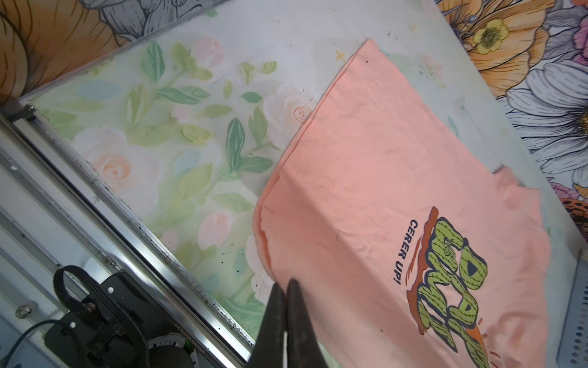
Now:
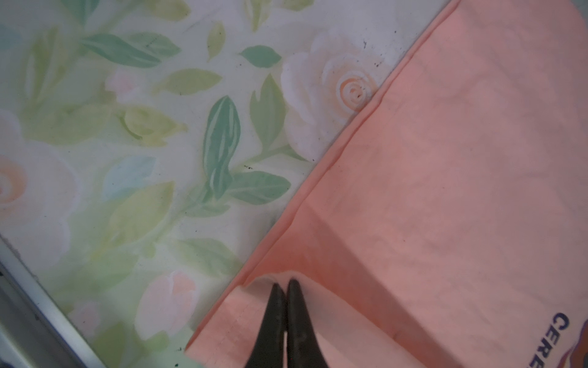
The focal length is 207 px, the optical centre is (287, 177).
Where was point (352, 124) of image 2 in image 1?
[301, 130]
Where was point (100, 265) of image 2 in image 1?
[176, 210]
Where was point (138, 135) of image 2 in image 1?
[191, 139]
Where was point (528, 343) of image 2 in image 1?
[399, 236]
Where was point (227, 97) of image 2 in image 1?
[236, 119]
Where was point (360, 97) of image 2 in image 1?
[304, 116]
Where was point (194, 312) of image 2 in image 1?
[229, 232]
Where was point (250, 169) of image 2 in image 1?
[251, 155]
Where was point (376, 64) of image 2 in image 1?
[310, 99]
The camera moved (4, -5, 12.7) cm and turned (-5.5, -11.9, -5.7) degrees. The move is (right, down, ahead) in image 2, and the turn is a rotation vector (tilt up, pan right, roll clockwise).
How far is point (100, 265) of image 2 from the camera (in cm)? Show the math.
In image 1: (176, 210)
Lens distortion: small
With the camera's turn undone = (176, 210) rotated by (5.5, 11.9, 5.7) degrees = (226, 180)
Parallax in x = 226 − 100 = 126 px
Pixels from centre = 226 − 287 = -61 px
Depth = (focal length × move right − pixels from centre × move ahead) ÷ parallax = (207 × 4 − (-61) × 12.7) ÷ 126 = (828 − (-774.7)) ÷ 126 = 1602.7 ÷ 126 = 12.7 cm
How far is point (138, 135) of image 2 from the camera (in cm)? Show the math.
In image 1: (191, 139)
Lens distortion: small
With the camera's turn undone = (191, 139) rotated by (5.5, 11.9, 5.7) degrees = (243, 114)
Parallax in x = 243 − 138 = 105 px
Pixels from centre = 243 − 287 = -44 px
Depth = (focal length × move right − pixels from centre × move ahead) ÷ parallax = (207 × 4 − (-44) × 12.7) ÷ 105 = (828 − (-558.8)) ÷ 105 = 1386.8 ÷ 105 = 13.2 cm
